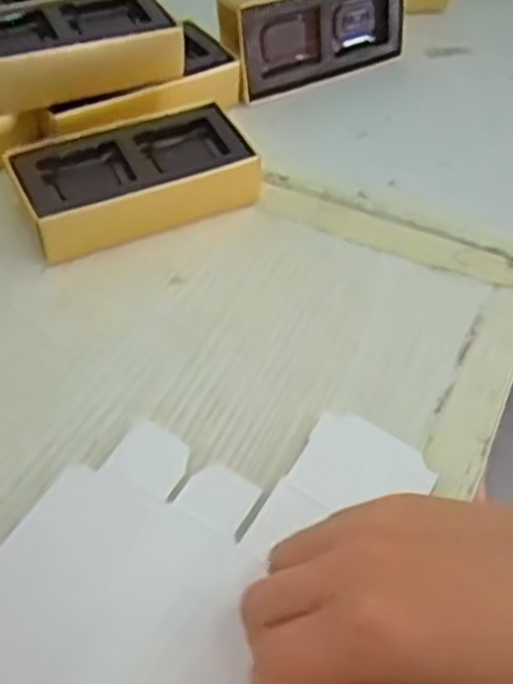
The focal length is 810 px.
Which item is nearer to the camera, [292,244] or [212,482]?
[212,482]

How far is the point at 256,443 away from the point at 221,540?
44 millimetres

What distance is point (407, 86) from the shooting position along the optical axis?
49.7 centimetres

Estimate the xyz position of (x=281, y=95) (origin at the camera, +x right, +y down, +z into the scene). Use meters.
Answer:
(0.015, -0.148, 0.478)

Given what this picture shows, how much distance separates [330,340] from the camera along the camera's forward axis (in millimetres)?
361

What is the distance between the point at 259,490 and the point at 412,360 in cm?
9.5

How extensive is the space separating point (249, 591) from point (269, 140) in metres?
0.278

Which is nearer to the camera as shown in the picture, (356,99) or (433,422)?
(433,422)

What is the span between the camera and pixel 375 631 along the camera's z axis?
8.69 inches

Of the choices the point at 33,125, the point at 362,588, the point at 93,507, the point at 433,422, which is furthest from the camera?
the point at 33,125

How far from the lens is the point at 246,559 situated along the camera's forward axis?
0.973 feet

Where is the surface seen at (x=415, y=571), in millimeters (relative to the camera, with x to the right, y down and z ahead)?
(45, 64, 226)

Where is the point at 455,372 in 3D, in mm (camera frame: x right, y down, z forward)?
(88, 13, 355)

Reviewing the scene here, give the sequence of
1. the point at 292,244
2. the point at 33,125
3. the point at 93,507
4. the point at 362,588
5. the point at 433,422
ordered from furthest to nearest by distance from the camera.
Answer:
the point at 33,125 > the point at 292,244 > the point at 433,422 > the point at 93,507 > the point at 362,588

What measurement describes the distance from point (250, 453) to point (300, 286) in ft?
0.309

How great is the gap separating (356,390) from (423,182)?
0.493 ft

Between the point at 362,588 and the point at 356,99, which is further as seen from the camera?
the point at 356,99

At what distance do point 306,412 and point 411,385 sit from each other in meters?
0.050

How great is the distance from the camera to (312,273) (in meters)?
0.386

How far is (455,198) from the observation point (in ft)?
1.400

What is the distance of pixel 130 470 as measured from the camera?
31.4cm

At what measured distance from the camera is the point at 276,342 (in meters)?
0.360

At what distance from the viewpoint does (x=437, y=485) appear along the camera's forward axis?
0.319 m
